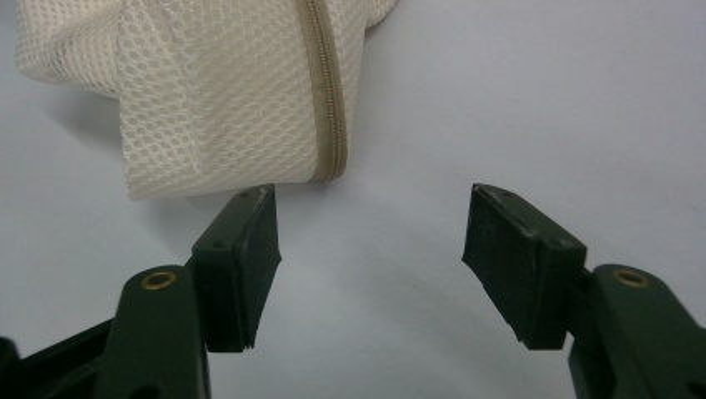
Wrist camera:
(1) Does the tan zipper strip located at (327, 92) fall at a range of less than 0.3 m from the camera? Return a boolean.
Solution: True
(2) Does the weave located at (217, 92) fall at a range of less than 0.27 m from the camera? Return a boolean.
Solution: True
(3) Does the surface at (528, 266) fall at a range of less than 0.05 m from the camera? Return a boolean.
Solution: False
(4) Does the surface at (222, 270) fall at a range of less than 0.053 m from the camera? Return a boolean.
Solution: False
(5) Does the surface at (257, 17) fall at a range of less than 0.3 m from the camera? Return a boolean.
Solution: True
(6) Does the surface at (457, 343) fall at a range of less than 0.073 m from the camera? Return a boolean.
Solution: False
